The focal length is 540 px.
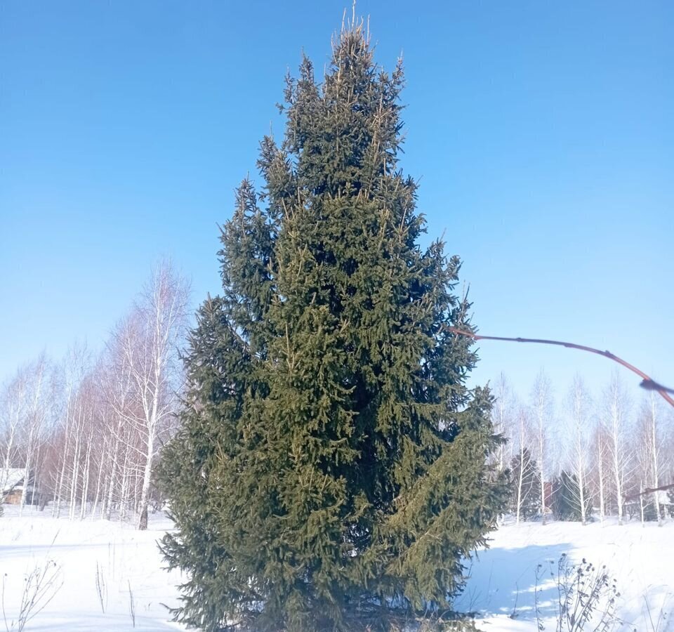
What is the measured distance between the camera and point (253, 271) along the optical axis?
6500 millimetres

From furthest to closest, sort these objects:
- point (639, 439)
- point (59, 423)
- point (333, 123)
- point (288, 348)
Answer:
1. point (59, 423)
2. point (639, 439)
3. point (333, 123)
4. point (288, 348)

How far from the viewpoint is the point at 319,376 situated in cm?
525

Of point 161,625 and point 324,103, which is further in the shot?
point 324,103

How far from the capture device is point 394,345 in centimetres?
602

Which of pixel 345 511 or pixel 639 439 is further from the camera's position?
pixel 639 439

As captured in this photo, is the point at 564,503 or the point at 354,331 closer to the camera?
the point at 354,331

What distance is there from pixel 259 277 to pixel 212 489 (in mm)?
2450

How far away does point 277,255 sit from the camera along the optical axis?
6117mm

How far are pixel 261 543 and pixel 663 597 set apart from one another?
646cm

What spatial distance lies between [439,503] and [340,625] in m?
1.55

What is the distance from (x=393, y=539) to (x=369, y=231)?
3442 mm

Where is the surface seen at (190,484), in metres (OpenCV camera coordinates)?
(-1.61, 1.85, 5.95)

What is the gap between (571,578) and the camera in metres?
8.88

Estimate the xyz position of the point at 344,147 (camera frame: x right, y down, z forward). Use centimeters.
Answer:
(9, -211, 675)

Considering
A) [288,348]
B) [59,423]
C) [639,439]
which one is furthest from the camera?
[59,423]

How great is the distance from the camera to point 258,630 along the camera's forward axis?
5.77 metres

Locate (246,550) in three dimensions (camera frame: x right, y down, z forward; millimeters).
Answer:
(-857, 2206, 5082)

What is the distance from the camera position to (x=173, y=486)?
19.9ft

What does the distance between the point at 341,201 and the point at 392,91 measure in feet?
6.90

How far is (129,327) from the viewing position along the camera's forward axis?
68.8 feet

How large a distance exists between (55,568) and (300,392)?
19.0ft

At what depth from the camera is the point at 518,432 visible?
36156 millimetres
